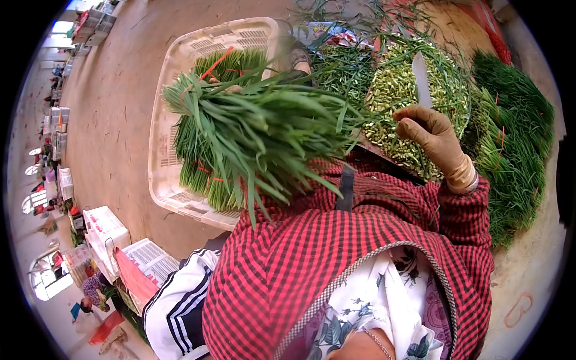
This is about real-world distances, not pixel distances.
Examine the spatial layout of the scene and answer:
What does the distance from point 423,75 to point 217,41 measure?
2.336 ft

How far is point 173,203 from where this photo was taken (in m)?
0.590

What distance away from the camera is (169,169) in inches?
26.49

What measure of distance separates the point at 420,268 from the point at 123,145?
6.543 ft

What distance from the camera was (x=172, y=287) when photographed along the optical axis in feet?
1.150

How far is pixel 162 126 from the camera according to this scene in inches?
22.95

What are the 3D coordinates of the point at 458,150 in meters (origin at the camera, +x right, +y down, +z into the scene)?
(0.239, -0.045, 0.176)

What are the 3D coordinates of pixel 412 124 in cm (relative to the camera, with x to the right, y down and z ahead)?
(17.7, -8.3, 21.3)

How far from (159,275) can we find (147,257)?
0.270 m

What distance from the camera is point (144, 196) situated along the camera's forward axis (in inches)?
44.93

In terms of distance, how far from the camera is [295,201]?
1.395 feet

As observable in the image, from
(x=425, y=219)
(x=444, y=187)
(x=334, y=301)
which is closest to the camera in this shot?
(x=334, y=301)

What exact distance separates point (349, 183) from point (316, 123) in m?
0.223

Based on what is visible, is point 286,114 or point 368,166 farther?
point 368,166

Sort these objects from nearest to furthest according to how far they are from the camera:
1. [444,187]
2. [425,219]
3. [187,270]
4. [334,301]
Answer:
[334,301] → [444,187] → [425,219] → [187,270]

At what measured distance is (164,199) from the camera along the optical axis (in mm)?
609

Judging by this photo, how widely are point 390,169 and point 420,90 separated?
0.889ft

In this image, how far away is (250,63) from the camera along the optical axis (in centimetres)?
59.0

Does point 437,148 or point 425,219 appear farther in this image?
point 425,219

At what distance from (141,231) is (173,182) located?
1109mm

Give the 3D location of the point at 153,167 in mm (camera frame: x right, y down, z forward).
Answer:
(-541, -62, 582)

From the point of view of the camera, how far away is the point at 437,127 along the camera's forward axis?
0.189m

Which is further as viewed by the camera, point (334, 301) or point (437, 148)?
point (437, 148)
